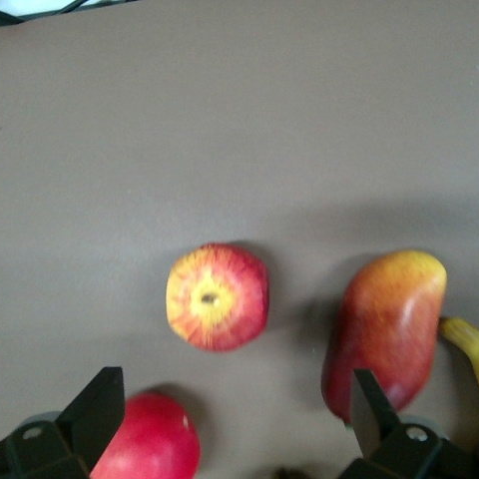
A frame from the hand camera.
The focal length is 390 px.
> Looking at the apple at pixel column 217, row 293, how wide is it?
0.063 m
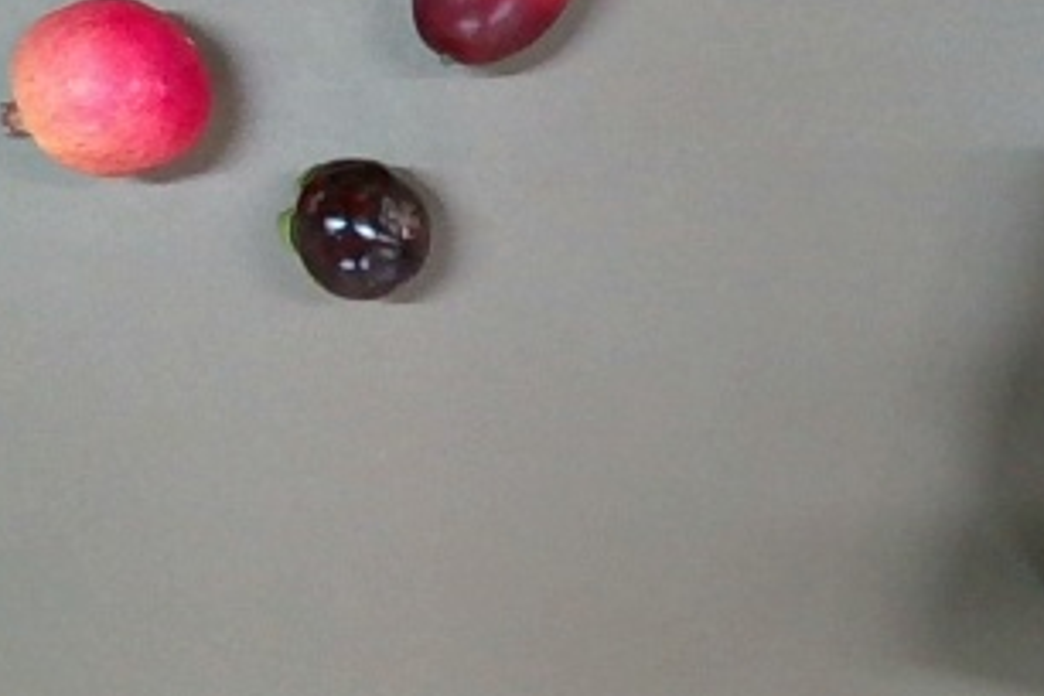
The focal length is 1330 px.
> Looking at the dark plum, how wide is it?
0.062 m
